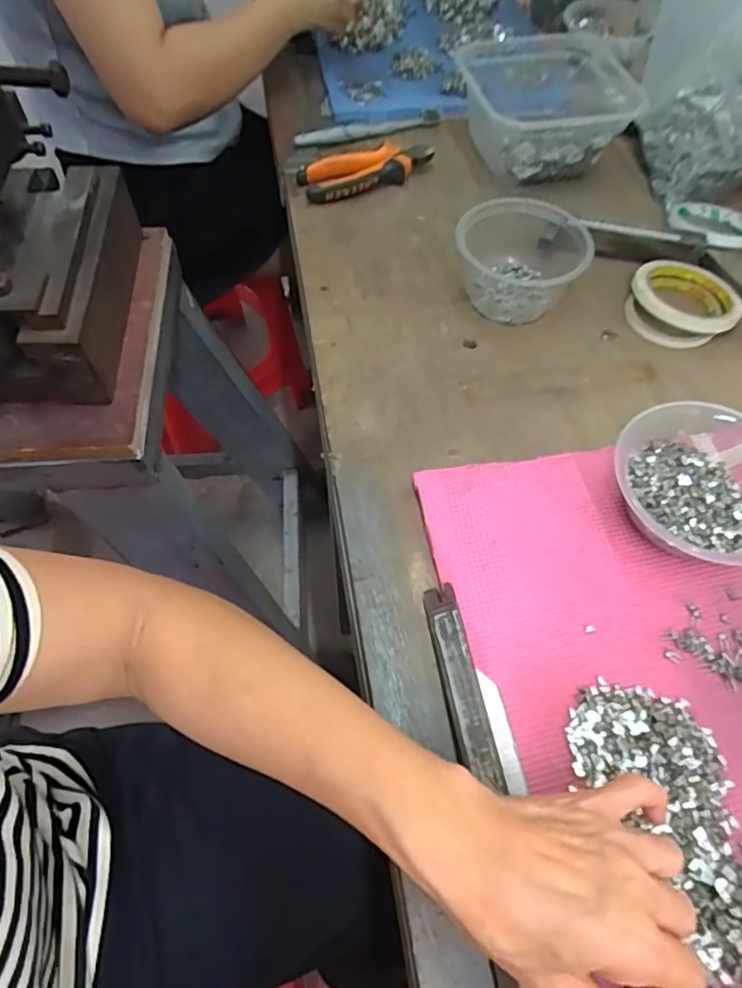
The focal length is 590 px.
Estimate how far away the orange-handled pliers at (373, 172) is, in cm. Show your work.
Edge pixels: (298, 185), (433, 149)
Physical span parallel to the image plane: about 15.1 cm
Span in the image = sqrt((433 - 298)^2 + (185 - 149)^2) = 140 px
Distance = focal length * physical span / span in the image = 590 * 15.1 / 140 = 63.6 cm
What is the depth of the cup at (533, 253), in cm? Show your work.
Edge pixels: (456, 250), (594, 250)
Physical span parallel to the image plane: about 12.7 cm
Span in the image = 594 - 456 = 138 px
Distance = focal length * physical span / span in the image = 590 * 12.7 / 138 = 54.3 cm
